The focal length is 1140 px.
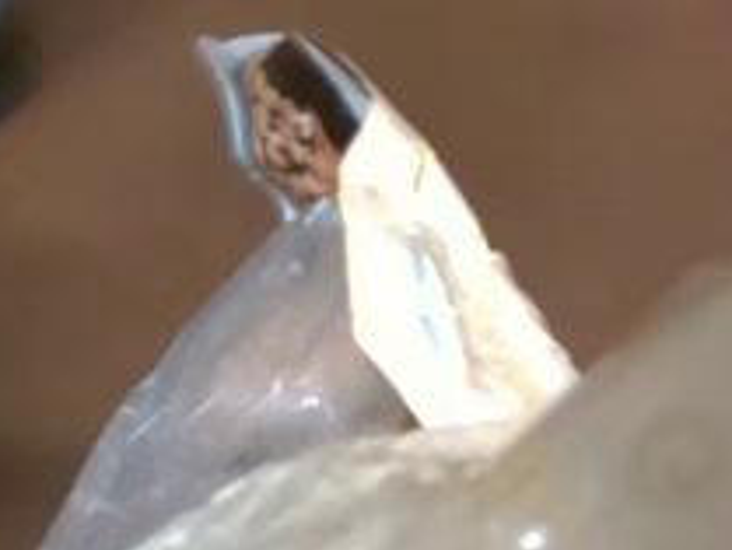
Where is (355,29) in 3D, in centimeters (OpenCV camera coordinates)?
(-0.6, -10.3, 49.7)

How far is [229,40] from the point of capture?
50.9cm

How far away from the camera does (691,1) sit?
464 millimetres

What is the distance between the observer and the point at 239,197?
0.450 metres

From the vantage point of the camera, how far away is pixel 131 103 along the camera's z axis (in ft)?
1.637

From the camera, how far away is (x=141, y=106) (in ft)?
1.629

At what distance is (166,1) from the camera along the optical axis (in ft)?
1.764

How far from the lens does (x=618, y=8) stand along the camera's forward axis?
0.470m

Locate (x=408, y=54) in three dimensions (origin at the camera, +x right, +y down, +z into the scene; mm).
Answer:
(16, -89, 480)

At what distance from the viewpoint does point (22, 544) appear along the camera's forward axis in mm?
371

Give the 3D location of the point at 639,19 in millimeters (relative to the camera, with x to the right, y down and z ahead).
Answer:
(104, -97, 464)

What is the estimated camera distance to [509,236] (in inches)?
16.19
